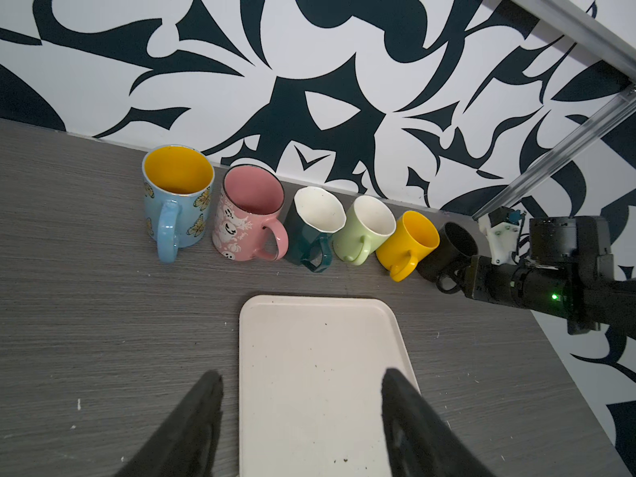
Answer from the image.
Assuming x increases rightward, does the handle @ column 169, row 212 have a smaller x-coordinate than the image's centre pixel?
yes
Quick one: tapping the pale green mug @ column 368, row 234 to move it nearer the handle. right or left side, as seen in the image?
right
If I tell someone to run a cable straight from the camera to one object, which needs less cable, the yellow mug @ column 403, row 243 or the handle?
the handle
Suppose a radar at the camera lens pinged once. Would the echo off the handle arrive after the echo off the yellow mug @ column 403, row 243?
no
